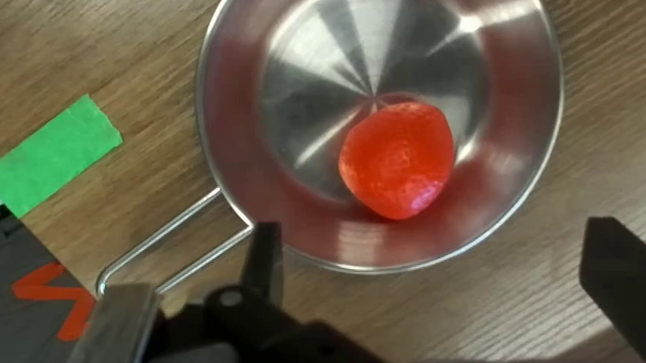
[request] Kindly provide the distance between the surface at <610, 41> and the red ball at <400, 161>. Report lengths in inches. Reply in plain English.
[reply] Just about 4.1 in.
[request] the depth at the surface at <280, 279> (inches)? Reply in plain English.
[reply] It's roughly 5.4 in from the lens.
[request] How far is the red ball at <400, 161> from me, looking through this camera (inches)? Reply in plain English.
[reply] Estimated at 9.1 in.
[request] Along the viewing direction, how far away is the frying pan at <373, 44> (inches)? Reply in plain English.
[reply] 9.1 in from the camera.
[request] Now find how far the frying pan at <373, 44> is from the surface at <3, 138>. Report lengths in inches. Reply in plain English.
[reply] approx 6.5 in
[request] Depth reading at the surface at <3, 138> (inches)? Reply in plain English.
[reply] It's 9.6 in away.
